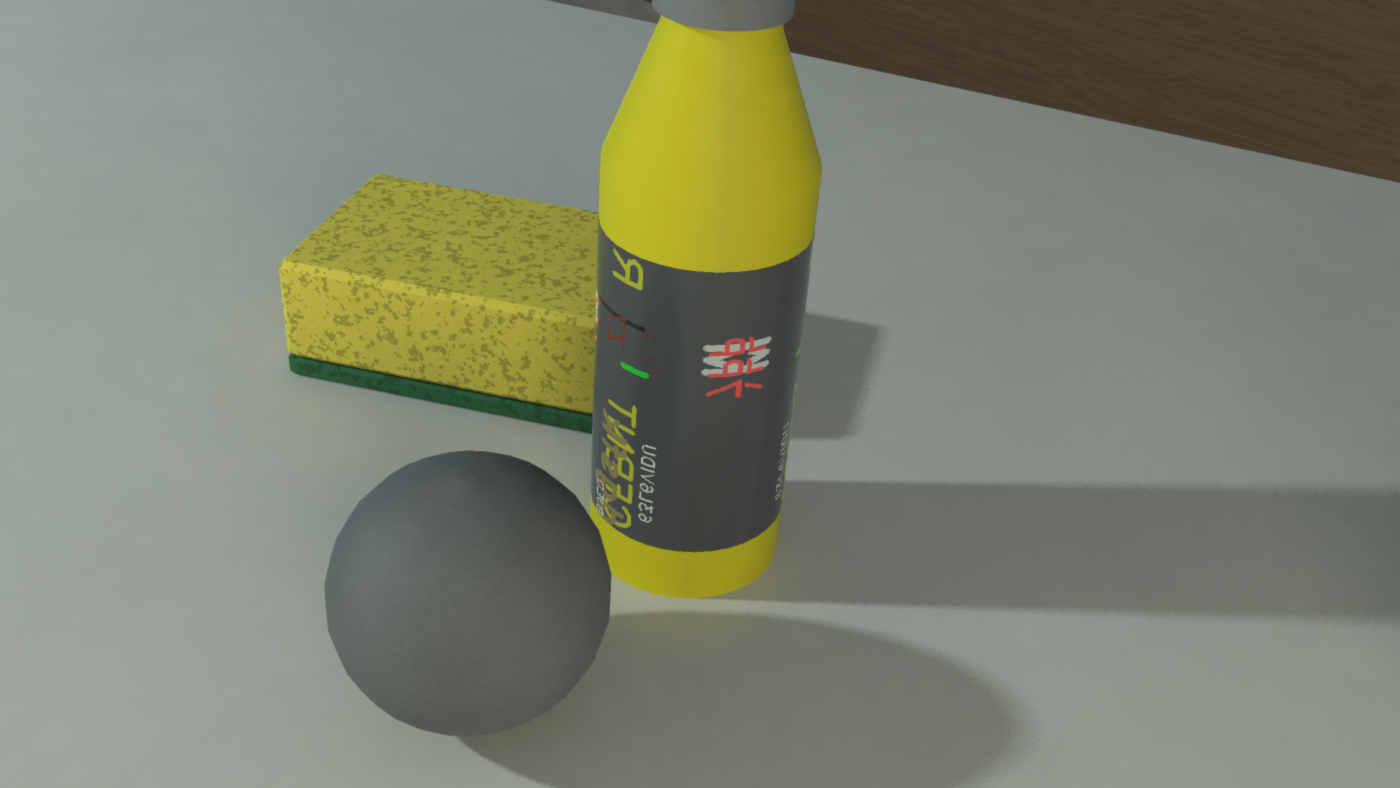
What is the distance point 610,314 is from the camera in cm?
33.1

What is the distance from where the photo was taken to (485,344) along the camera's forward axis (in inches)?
16.18

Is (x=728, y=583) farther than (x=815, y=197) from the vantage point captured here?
Yes

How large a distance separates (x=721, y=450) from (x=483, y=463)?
0.201 ft

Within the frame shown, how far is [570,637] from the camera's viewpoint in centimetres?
29.6

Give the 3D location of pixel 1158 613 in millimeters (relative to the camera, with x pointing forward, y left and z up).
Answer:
(370, -117, -56)

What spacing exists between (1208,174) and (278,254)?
0.37 metres

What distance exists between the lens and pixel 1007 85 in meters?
2.94

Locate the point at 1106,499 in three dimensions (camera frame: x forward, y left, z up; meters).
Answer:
(0.409, -0.115, -0.030)

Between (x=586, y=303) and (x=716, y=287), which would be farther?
(x=586, y=303)

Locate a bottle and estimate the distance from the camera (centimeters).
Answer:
(701, 299), 31.5 centimeters

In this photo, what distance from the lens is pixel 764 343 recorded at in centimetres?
32.7

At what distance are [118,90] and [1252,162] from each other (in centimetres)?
47.7

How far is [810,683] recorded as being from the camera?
0.34 meters

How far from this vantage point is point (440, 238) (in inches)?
17.02

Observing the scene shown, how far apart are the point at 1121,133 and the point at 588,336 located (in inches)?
13.07

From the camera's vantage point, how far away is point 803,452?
1.373 ft
